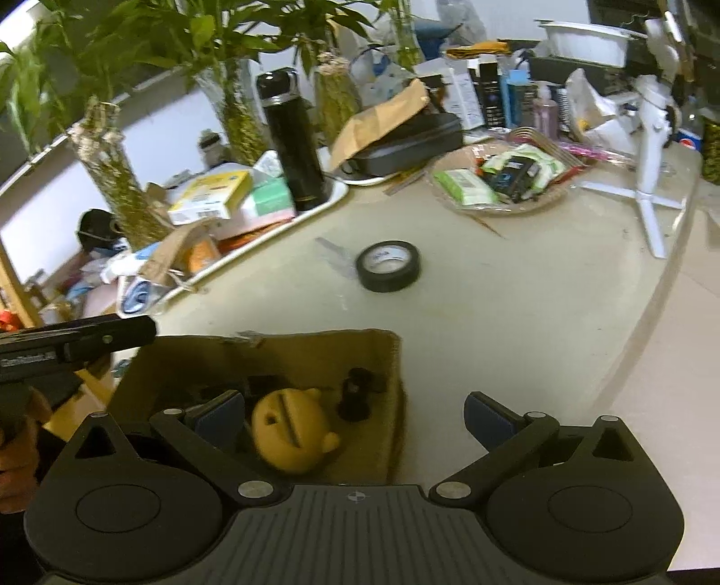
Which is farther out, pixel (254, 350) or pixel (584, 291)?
pixel (584, 291)

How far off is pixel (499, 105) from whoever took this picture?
Pixel (499, 105) sits about 601 mm away.

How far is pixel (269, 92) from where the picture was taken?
It's roughly 405 mm from the lens.

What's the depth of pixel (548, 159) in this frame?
Somewhere near 435 mm.

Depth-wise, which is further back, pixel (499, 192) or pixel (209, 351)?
I'd go with pixel (499, 192).

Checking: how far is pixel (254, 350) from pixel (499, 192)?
Straight line: 367 mm.

